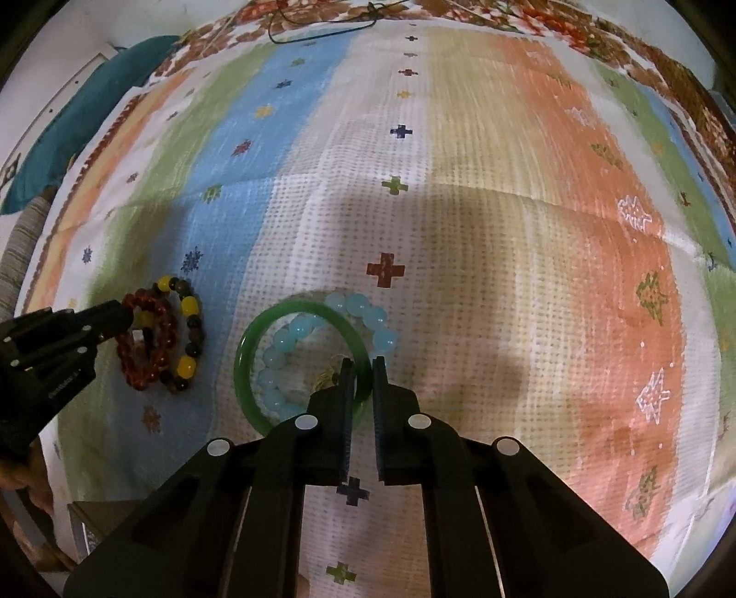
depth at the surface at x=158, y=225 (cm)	19.3
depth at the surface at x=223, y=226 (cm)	17.7
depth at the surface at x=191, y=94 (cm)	28.7
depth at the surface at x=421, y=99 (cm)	19.6
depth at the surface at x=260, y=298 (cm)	15.2
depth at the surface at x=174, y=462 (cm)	12.5
